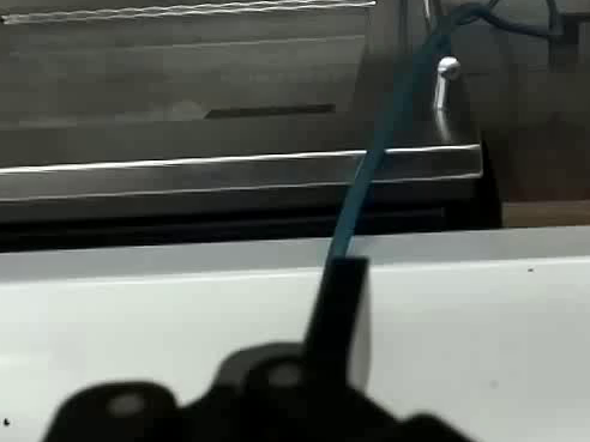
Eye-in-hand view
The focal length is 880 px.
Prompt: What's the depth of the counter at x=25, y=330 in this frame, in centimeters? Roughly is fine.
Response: 46 centimeters

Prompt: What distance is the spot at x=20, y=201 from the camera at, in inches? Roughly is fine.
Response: 19 inches

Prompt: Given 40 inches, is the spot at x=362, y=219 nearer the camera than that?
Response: yes

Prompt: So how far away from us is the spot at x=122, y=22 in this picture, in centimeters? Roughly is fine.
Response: 119 centimeters

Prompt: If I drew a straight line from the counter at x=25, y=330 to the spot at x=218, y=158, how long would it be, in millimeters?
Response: 126 millimeters

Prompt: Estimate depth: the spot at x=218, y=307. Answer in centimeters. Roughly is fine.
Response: 44 centimeters

